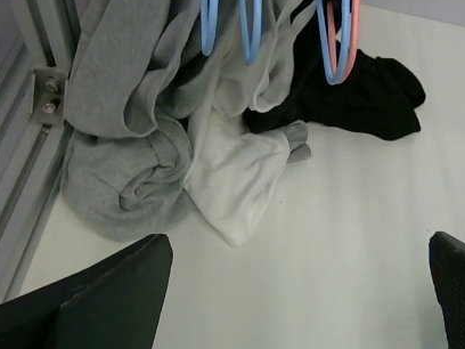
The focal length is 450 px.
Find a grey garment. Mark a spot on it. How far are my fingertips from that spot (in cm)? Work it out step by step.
Where the fingertips would meet: pixel (295, 244), depth ≈ 14.9 cm
Grey garment: pixel (123, 183), depth ≈ 41.4 cm
Ahead = object depth - fingertip depth = 41.4 - 14.9 = 26.5 cm
Right of the fingertips ≈ -15.9 cm
Down from the fingertips ≈ -2.3 cm
Total distance = √(ahead² + right² + down²) = √(26.5² + (-15.9)² + (-2.3)²) = 31.0 cm
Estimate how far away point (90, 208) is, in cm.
41.5
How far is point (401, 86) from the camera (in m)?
0.600
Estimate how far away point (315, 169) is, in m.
0.528
